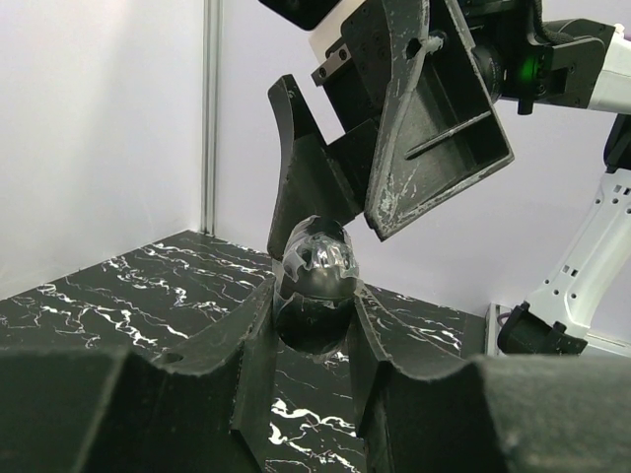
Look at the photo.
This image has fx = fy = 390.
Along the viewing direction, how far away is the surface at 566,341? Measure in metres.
~0.440 meters
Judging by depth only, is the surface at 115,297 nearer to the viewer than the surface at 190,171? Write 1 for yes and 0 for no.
1
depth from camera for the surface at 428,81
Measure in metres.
~0.172 meters
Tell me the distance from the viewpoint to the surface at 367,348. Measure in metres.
~0.084 meters
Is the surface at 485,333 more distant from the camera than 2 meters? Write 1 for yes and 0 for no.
0
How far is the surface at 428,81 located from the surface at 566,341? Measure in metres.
~0.406 meters
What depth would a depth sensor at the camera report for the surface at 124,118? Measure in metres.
~0.748 meters
